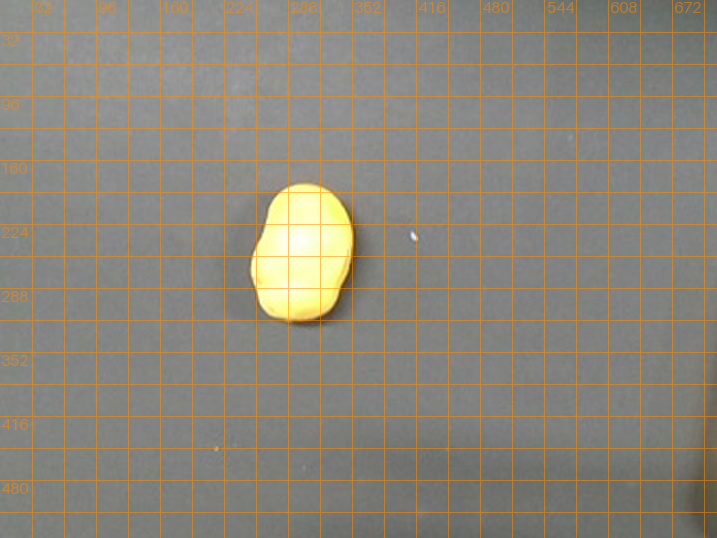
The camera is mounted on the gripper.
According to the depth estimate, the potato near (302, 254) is fifty-three centimetres from the camera.
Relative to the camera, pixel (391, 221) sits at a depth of fifty-eight centimetres.
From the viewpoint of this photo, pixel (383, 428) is fifty-nine centimetres away.
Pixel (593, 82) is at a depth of fifty-seven centimetres.
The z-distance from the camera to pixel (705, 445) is fifty-nine centimetres.
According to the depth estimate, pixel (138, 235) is fifty-nine centimetres from the camera.
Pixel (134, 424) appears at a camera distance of fifty-nine centimetres.
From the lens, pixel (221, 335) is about fifty-nine centimetres away.
